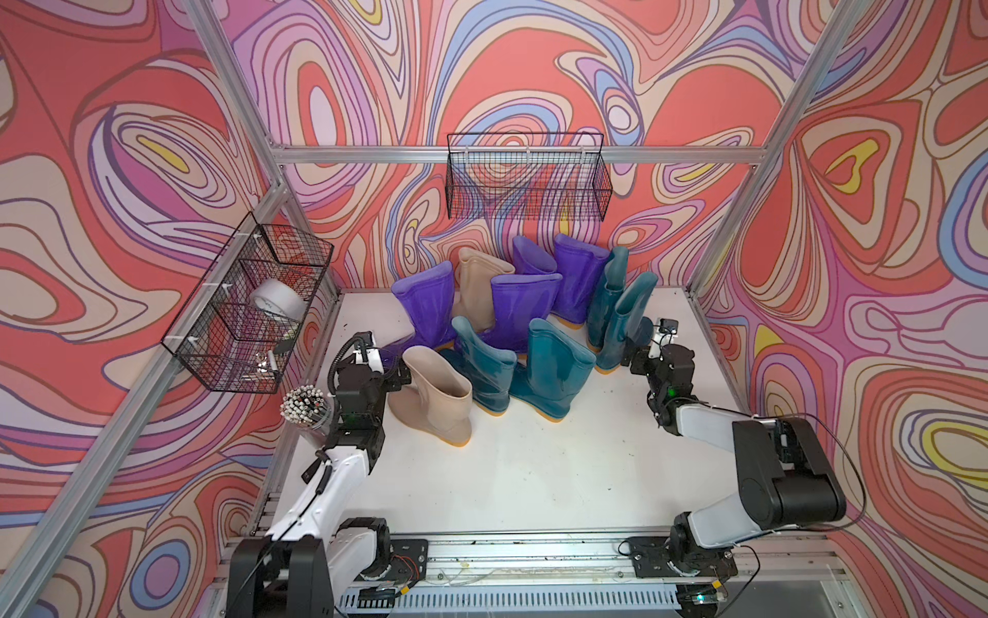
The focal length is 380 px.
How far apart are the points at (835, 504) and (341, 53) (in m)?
1.11
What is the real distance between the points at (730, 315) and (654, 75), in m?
0.66
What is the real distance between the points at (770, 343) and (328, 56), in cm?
118.8
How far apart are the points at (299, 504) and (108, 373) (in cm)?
35.3
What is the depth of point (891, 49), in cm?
64.2
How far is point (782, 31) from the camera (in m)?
0.75
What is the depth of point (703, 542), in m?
0.62
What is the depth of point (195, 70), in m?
0.71
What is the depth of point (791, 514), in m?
0.45
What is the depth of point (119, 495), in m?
0.56
